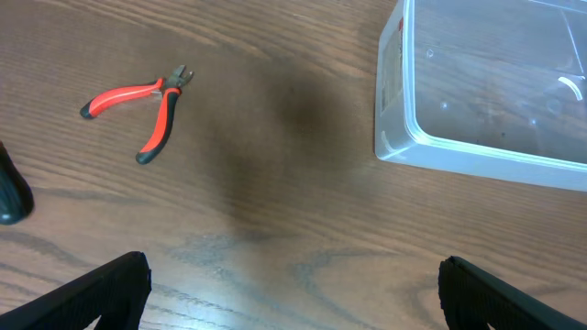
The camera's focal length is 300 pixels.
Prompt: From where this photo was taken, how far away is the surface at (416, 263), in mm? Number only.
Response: 300

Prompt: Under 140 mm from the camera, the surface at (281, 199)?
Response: Nope.

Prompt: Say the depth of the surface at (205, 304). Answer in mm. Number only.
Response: 263

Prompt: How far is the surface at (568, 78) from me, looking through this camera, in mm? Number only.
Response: 390

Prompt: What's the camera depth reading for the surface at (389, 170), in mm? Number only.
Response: 321

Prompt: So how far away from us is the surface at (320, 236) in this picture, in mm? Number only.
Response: 293

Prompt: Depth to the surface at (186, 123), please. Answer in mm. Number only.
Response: 301

